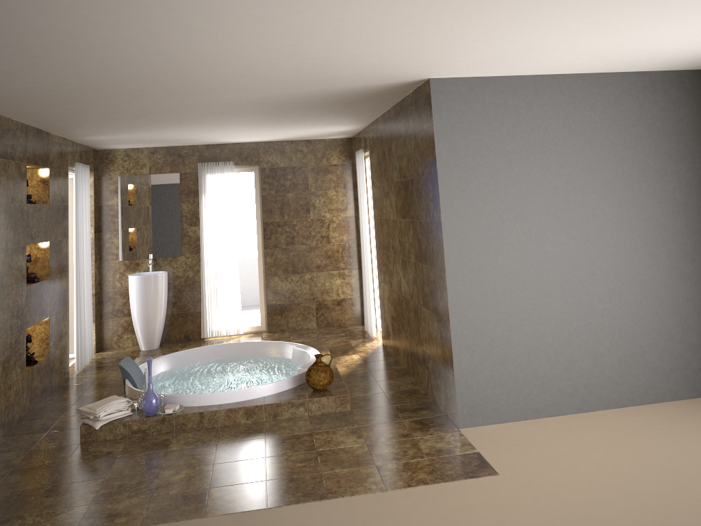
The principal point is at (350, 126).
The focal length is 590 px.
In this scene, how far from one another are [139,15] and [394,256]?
396cm

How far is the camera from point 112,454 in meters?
4.08

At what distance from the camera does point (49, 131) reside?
587 centimetres

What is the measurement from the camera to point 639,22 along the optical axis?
3.27m

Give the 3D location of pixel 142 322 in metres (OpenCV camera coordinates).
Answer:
(-2.49, 2.34, 7.09)

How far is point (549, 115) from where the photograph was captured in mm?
4550

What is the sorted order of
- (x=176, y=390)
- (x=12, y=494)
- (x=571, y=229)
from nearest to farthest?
(x=12, y=494), (x=571, y=229), (x=176, y=390)

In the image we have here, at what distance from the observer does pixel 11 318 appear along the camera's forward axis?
4821mm

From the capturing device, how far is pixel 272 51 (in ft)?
11.1

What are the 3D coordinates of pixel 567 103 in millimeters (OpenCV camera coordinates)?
(1678, -179, 4582)

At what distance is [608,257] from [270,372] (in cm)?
321

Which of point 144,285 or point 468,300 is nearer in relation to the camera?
point 468,300

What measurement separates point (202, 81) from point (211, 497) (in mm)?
2524

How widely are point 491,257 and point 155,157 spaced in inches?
197

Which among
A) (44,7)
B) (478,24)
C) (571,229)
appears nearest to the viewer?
(44,7)

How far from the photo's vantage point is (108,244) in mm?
7530

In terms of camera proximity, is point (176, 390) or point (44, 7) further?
point (176, 390)

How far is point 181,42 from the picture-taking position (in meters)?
3.10

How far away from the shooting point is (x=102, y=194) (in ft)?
24.9

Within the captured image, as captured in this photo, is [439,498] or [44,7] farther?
[439,498]

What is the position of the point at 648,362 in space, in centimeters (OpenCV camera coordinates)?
(222, 175, 440)

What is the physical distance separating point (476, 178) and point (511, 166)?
29 centimetres

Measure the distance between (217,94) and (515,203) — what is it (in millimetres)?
2405
